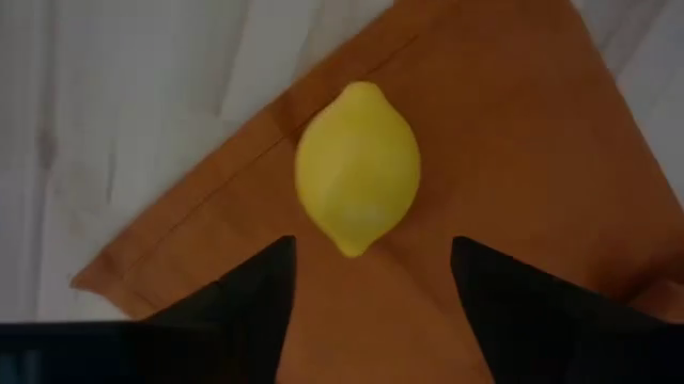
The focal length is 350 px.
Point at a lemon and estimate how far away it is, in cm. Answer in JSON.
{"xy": [358, 169], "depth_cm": 10.6}
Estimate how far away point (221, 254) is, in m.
0.156
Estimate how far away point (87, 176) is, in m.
0.149
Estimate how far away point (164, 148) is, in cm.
14.4
